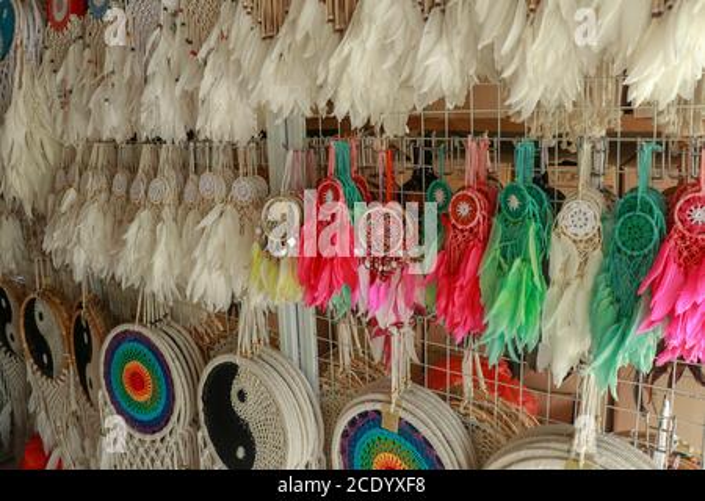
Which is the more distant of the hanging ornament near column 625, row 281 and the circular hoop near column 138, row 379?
the circular hoop
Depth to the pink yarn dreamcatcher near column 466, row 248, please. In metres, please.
around 1.469 m
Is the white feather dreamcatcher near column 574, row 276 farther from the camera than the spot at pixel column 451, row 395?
no
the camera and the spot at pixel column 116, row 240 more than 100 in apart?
no
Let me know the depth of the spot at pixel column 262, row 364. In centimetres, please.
around 183.7 cm
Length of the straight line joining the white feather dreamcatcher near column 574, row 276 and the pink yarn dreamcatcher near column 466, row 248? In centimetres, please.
around 17.3 cm
